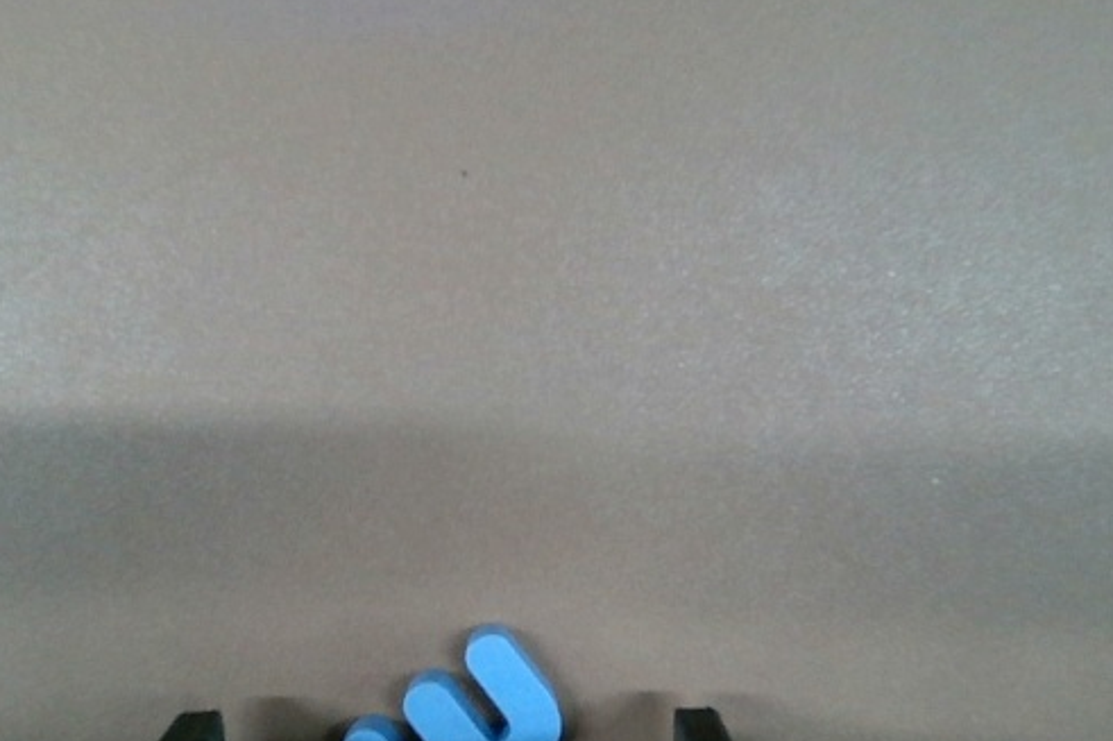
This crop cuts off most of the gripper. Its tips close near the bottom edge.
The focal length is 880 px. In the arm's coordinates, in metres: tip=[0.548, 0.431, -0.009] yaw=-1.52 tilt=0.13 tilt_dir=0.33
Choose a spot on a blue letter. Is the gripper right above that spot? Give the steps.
Blue letter: pixel (452, 739)
Spot straight below the gripper: (450, 730)
Gap right in the picture ~ 0.001 m
Gap up in the picture ~ 0.002 m
Picture right, in the arm's axes = (cos(yaw), sin(yaw)) = (cos(-1.52), sin(-1.52)) = (0.051, -0.999)
Picture up, in the arm's axes = (-sin(yaw), cos(yaw)) = (0.999, 0.051)
Move = gap right * picture right + gap up * picture up = 0.001 * (0.051, -0.999) + 0.002 * (0.999, 0.051) = (0.002, -0.001) m
Target = tip + move = (0.548, 0.431) + (0.002, -0.001) = (0.550, 0.430) m
Length of the move = sqrt(0.002**2 + (-0.001)**2) = 0.002 m
Lined up (within 0.02 m)? 0.002 < 0.02, so yes
